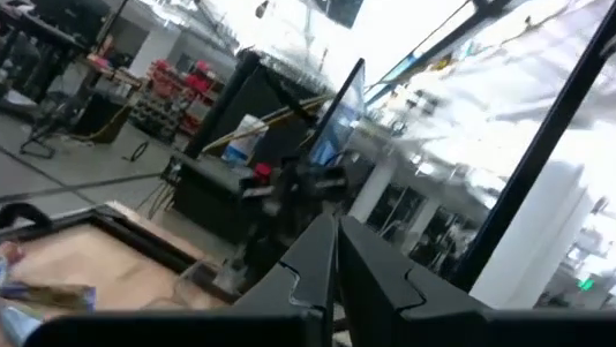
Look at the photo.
the point at (581, 272)-the point at (457, 166) closer to camera: The point at (581, 272)
nearer the camera, the point at (387, 20) or the point at (22, 68): The point at (22, 68)
dist the point at (22, 68) to the point at (551, 80): 15 ft
